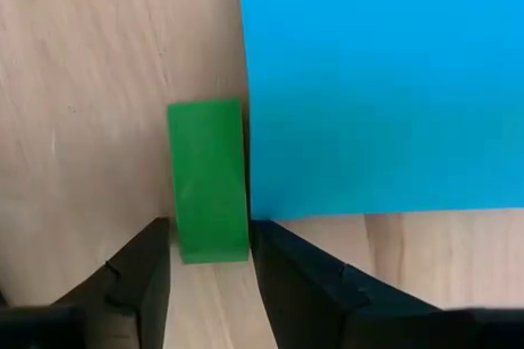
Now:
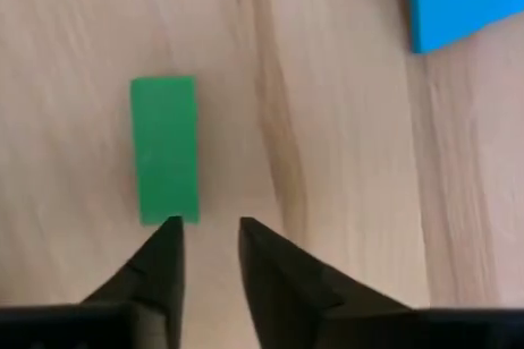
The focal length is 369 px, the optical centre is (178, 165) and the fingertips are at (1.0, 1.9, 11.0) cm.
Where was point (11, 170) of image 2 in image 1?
[67, 209]
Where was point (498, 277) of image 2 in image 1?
out of view
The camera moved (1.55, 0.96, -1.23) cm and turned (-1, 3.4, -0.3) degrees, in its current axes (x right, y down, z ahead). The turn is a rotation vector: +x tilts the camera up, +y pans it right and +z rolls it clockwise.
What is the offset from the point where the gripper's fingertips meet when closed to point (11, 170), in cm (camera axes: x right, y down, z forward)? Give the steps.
In image 1: (67, 209)
Lens distortion: small
Corrected for the turn = (67, 209) rotated by (1, -3.4, 0.3) degrees = (43, 203)
Parallax in y = 203 - 170 = 33 px
Pixels from centre = 203 - 165 = 38 px
Depth = (focal length * move down - pixels from centre * move ahead) / parallax = (369 * 0.96 - 38 * (-1.23)) / 33 = (354.24 - (-46.74)) / 33 = 400.98 / 33 = 12.2 cm
Right of the camera = (x - centre x) * depth / focal length = (11 - 178) * 12.2 / 369 = -5.5 cm
Down from the camera = (y - centre y) * depth / focal length = (170 - 165) * 12.2 / 369 = 0.2 cm
From the fingertips = (right, down, depth) - fingertips = (-5.5, 0.2, 12.2) - (1.0, 1.9, 11.0) = (-6.5, -1.7, 1.2) cm
Between the fingers? no
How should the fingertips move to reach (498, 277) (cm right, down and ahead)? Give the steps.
In image 1: out of view, so can't triangulate
Depth ~ 12.3 cm
Right of the camera = (x - centre x) * depth / focal length = (498 - 178) * 12.3 / 369 = 10.7 cm
Down from the camera = (y - centre y) * depth / focal length = (277 - 165) * 12.3 / 369 = 3.7 cm
From the fingertips = (right, down, depth) - fingertips = (10.7, 3.7, 12.3) - (1.0, 1.9, 11.0) = (9.7, 1.8, 1.3) cm
Between the fingers? no
